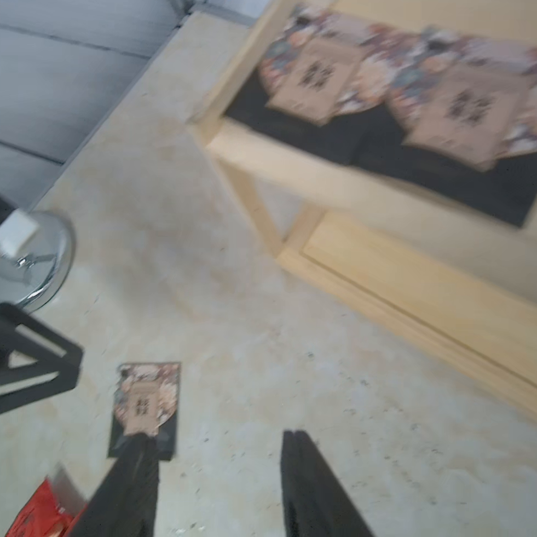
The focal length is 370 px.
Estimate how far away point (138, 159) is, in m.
0.544
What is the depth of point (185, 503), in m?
0.351
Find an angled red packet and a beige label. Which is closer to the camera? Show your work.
Angled red packet: pixel (40, 508), depth ≈ 37.9 cm
Beige label: pixel (478, 95), depth ≈ 17.1 cm
Depths: 17.1 < 37.9
Answer: beige label
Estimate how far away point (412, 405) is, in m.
0.317
